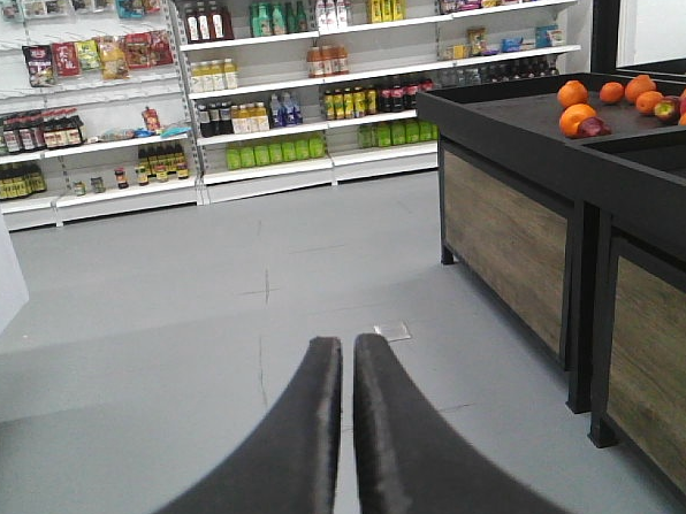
* **depth of the spot at (551, 231):** 1.49m
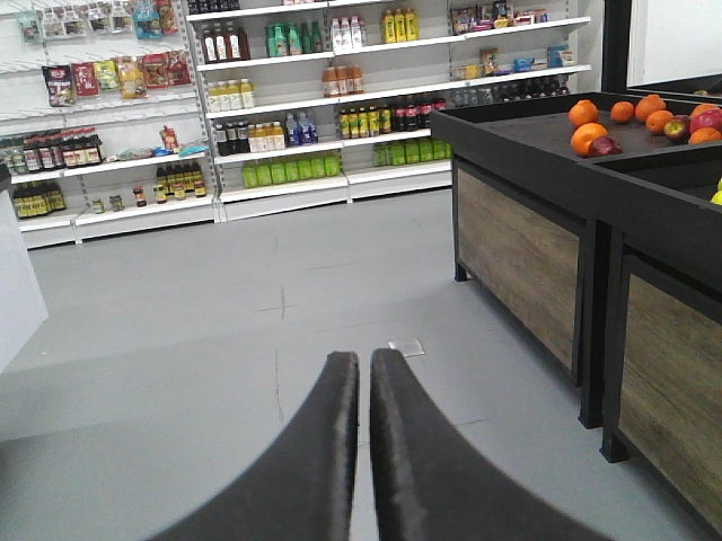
* **depth of the spot at (359, 200):** 4.05m
